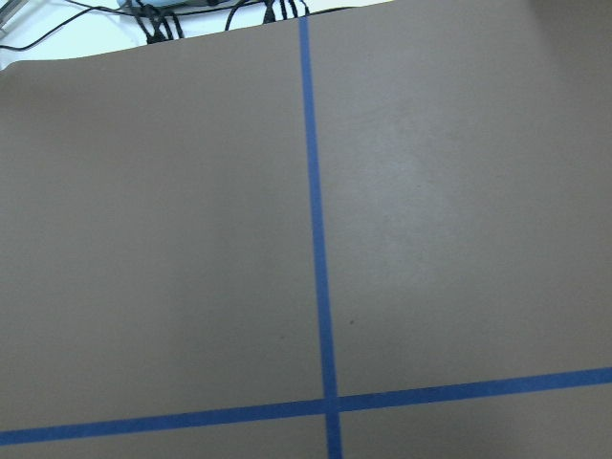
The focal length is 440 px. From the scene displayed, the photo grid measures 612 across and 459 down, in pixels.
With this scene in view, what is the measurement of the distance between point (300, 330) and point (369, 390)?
0.067m

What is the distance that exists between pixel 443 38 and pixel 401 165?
15.5cm

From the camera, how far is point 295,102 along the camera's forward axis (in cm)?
43.6

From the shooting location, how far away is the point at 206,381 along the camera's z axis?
0.335m

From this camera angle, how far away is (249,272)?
0.367 metres

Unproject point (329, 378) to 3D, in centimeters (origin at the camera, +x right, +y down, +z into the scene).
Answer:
(1.7, 11.0, 32.2)

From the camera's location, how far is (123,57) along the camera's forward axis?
0.500 m

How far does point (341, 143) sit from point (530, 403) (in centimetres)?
25.4

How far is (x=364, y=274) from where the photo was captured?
35.2 cm

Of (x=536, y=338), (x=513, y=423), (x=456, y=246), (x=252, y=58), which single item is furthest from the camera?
(x=252, y=58)

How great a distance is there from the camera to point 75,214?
0.418m

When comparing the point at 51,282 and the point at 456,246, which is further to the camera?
the point at 51,282

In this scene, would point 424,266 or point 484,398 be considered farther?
point 424,266

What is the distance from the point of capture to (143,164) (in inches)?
16.97

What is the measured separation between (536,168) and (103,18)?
0.643m

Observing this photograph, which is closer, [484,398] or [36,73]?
[484,398]

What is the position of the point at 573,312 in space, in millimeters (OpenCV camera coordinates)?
(192, 61, 317)

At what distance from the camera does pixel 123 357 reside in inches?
13.84

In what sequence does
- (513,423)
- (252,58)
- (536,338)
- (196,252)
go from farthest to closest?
(252,58), (196,252), (536,338), (513,423)

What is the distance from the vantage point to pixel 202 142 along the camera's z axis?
43.2 cm

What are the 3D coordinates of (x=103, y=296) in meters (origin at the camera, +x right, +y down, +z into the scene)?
(-0.173, 0.059, 0.377)

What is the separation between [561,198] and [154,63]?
42.8cm

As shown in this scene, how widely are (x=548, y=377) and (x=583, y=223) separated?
0.409 ft
